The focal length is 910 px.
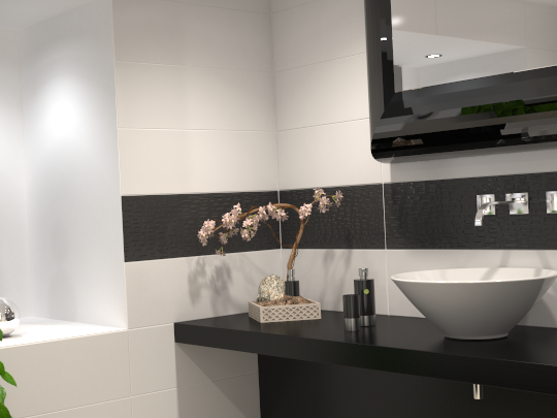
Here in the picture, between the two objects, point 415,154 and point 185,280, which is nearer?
point 415,154

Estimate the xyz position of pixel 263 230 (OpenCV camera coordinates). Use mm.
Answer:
(-72, 102, 4307)

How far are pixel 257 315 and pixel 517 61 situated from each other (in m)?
1.50

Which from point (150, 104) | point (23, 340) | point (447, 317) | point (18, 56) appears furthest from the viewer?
point (18, 56)

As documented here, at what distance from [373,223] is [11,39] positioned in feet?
6.43

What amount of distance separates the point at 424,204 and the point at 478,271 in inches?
16.0

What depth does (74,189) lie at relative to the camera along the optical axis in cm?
404

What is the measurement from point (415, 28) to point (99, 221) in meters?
1.53

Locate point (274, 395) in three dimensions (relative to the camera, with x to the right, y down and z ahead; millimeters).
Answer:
(-18, 853, 4176)

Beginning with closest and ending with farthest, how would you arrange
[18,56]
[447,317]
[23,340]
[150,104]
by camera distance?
[447,317] < [23,340] < [150,104] < [18,56]

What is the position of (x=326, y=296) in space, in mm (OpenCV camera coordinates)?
(215, 398, 4175)

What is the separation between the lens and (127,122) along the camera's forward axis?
380 centimetres

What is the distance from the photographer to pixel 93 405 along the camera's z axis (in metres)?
3.65

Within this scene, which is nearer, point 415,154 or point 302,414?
point 415,154

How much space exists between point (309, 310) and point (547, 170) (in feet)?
3.68

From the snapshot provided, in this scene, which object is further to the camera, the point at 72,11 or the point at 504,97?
the point at 72,11

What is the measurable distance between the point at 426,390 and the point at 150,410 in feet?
3.79

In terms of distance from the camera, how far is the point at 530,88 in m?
3.11

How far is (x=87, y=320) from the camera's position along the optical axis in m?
4.01

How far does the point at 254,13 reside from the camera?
4308 mm

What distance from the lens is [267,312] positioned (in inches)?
151

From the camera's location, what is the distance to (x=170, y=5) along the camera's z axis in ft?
13.0

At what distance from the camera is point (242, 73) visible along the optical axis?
4248mm
